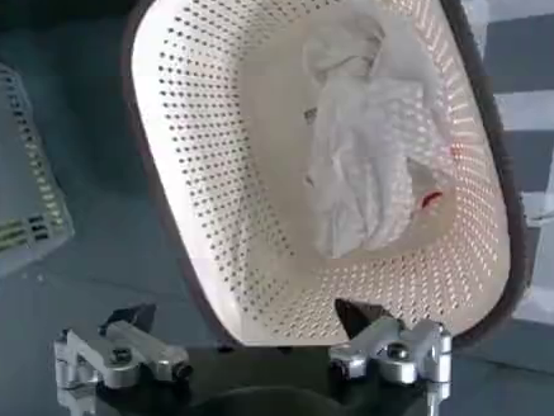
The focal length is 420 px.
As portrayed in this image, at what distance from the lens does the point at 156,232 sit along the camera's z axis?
1.699ft

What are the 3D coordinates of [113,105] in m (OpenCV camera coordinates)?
(-0.201, -0.126, 0.493)

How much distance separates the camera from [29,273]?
2.052ft

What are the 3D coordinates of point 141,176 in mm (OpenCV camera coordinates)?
(-170, -39, 506)

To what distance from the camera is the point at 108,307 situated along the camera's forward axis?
580 millimetres

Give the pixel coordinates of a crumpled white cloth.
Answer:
[369,127]

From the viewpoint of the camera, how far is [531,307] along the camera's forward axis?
1.283 ft

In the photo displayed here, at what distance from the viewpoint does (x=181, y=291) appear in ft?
1.722

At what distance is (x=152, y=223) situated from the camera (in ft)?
1.696

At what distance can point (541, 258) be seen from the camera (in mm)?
378

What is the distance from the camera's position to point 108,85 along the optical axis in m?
0.489
